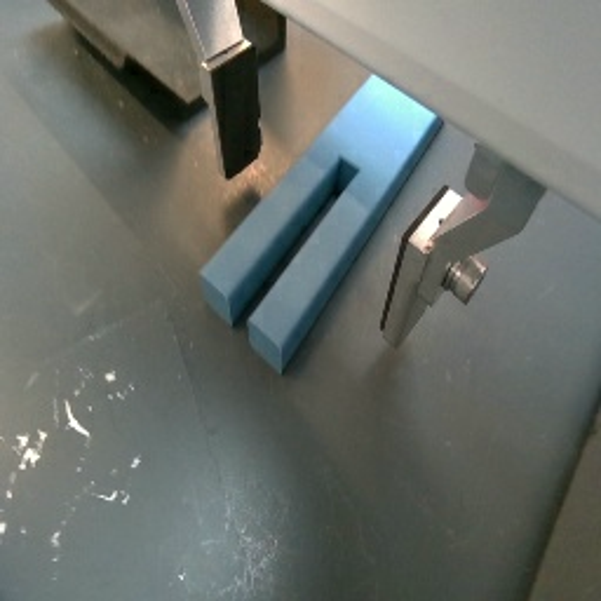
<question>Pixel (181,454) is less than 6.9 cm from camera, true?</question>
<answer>No.</answer>
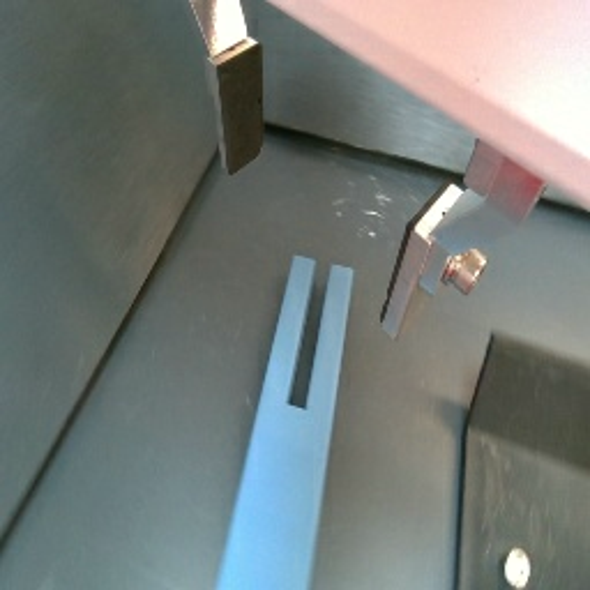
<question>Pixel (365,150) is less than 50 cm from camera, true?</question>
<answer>Yes.</answer>
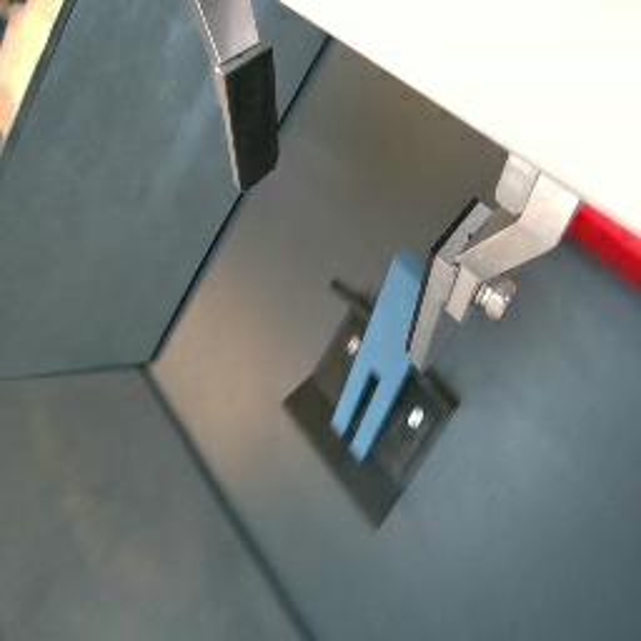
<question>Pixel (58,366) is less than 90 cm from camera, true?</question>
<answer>Yes.</answer>
